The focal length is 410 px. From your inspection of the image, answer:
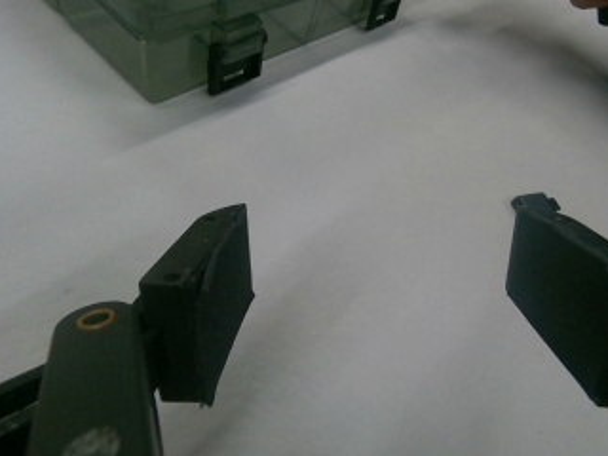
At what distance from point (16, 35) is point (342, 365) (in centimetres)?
18.9

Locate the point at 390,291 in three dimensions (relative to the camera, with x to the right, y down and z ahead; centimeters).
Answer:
(3.4, 2.5, 16.0)

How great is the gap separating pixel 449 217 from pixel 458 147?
0.169ft

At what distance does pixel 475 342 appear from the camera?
15.6 centimetres

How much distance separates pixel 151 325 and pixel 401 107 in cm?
19.1

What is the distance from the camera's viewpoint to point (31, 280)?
132 mm

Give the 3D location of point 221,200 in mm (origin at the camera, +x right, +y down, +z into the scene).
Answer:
(-32, -11, 163)

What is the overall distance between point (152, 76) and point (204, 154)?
35mm

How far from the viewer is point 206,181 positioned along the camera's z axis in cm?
16.6

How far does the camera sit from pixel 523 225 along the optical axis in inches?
3.68

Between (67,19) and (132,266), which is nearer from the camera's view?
(132,266)

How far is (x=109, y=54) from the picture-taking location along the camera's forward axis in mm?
178

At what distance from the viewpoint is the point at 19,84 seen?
0.555 ft

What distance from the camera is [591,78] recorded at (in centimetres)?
30.2

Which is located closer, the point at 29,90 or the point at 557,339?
the point at 557,339

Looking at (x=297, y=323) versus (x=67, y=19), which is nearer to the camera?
(x=297, y=323)

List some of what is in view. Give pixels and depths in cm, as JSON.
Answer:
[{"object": "box", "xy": [192, 44], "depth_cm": 16.5}]

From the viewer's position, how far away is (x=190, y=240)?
0.083 metres
